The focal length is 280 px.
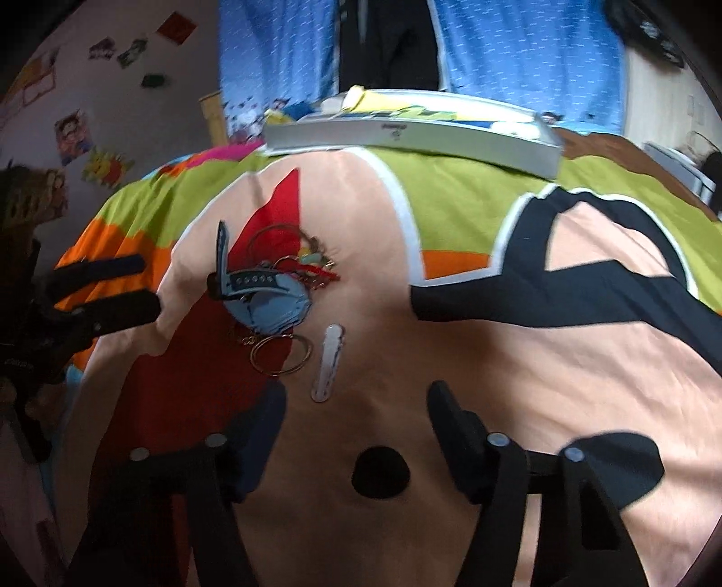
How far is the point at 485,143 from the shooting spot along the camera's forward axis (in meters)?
0.196

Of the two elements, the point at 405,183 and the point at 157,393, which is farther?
the point at 405,183

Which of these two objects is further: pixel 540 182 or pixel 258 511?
pixel 540 182

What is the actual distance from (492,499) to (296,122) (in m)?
0.350

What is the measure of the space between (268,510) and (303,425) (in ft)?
0.189

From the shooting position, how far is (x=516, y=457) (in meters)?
0.064

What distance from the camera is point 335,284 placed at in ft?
0.729

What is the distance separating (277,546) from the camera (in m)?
0.089

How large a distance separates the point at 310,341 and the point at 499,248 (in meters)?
0.157

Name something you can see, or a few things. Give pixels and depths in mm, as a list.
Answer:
- white clip (328, 361): 185 mm

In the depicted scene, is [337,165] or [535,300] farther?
[337,165]

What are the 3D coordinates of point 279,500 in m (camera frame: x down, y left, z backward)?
(0.091, 0.038, -0.110)

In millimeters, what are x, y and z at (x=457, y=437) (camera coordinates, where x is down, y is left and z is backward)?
(41, -34, -82)

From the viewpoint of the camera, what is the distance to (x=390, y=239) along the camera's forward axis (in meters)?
0.214

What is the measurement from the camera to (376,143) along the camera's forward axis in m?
0.248

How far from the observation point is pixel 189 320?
8.46 inches

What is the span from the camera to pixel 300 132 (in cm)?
26.6

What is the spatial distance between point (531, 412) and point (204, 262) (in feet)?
0.983
